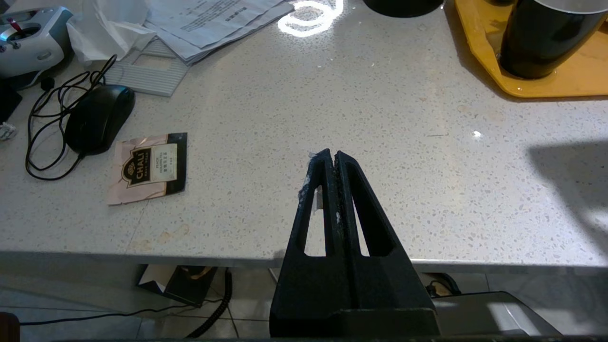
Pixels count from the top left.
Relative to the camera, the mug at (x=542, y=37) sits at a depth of 33.6 cm.
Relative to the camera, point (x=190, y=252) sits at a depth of 32.2 cm.
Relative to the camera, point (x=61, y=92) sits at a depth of 47.3 cm.
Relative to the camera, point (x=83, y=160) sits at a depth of 40.4 cm.
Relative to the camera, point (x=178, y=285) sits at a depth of 98.8 cm.
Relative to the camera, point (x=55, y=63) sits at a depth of 48.2 cm.
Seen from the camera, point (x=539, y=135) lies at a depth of 35.0 cm.
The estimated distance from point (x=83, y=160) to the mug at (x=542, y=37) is 57.5 cm.
